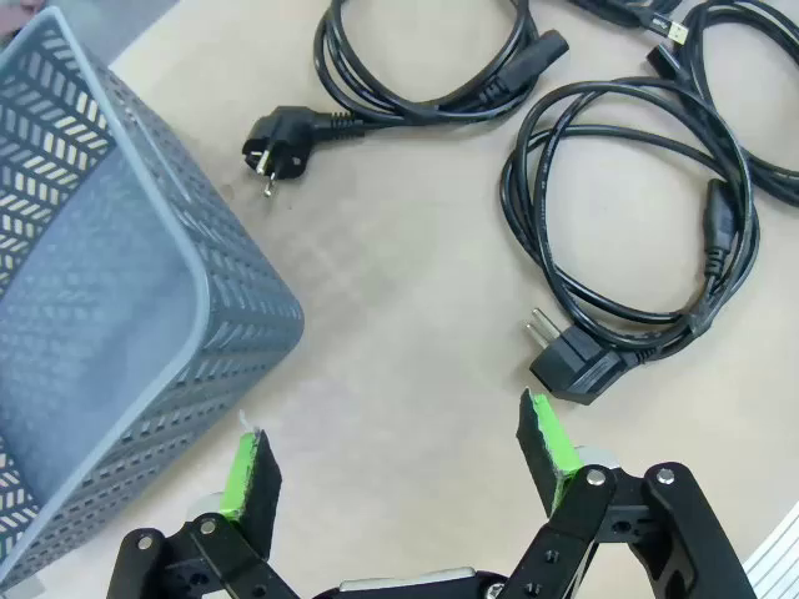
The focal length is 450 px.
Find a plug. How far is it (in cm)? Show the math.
Location: (576, 368)
Endpoints: (558, 398), (588, 334)
Size in pixels = √((588 - 558)² + (398 - 334)²) = 71 px
Physical size ≈ 3.4 cm
Depth = focal length · physical size / size in pixels = 450 · 3.4 / 71 = 21.5 cm
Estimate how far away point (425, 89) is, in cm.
25.1
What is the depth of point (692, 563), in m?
0.064
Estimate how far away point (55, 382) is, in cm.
26.3
